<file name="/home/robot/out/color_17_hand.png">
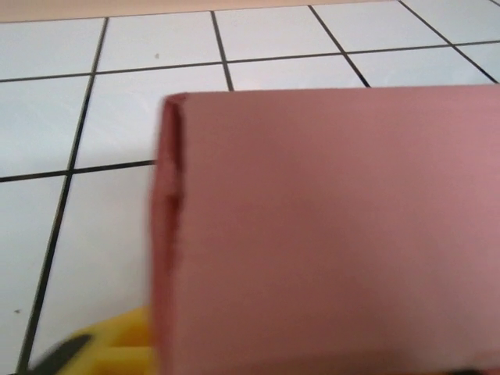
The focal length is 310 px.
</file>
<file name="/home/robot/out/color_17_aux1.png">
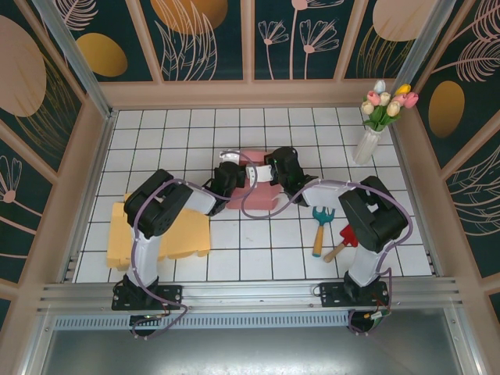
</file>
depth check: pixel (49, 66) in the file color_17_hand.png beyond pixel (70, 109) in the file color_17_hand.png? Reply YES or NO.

YES

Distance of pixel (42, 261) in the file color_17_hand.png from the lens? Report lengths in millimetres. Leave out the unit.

138

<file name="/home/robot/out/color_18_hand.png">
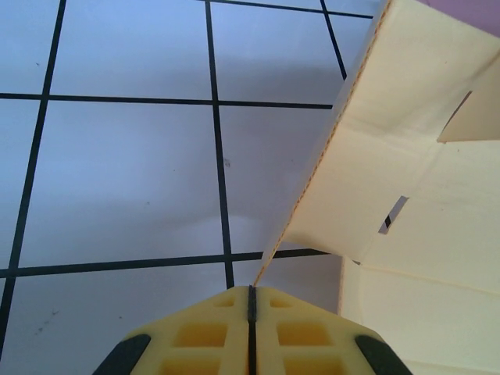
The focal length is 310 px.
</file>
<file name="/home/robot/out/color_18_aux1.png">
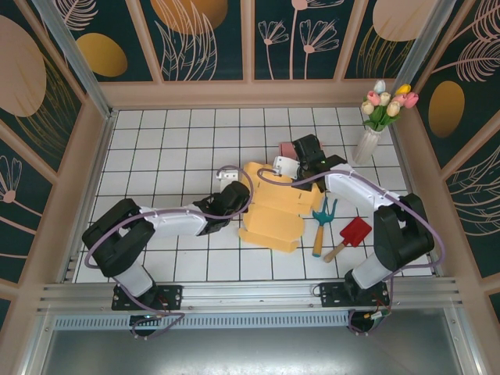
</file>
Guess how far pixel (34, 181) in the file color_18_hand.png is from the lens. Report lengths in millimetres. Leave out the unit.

158

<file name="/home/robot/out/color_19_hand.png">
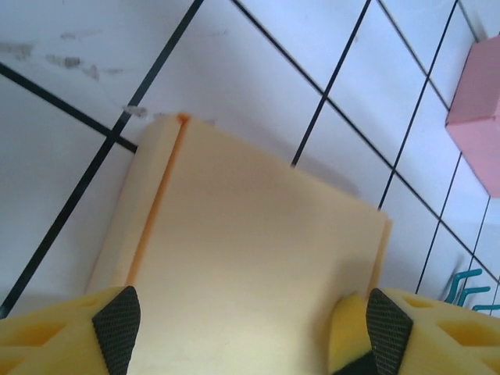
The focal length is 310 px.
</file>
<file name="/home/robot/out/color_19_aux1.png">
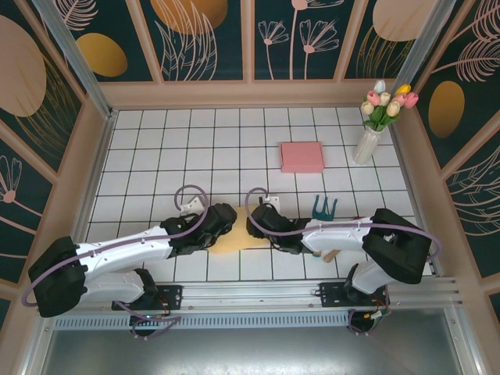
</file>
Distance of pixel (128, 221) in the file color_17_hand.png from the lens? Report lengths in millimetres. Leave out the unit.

151

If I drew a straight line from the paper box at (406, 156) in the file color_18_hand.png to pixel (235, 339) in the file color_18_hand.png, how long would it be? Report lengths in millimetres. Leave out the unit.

95

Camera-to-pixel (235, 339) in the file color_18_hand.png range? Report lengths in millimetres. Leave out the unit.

63

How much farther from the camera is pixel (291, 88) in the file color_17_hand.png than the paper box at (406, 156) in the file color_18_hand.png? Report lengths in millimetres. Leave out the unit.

105

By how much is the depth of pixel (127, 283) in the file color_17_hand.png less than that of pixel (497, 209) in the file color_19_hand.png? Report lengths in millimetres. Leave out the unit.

265

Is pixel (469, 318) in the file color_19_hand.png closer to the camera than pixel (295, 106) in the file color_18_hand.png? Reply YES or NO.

YES

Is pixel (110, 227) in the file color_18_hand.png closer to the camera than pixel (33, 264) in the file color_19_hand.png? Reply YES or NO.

NO

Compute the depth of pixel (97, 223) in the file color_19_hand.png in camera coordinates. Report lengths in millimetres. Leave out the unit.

138

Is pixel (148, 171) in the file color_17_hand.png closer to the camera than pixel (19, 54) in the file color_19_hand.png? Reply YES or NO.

NO

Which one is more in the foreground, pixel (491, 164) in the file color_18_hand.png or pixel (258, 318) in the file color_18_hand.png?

pixel (258, 318) in the file color_18_hand.png

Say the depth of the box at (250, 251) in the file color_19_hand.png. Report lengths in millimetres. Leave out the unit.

144

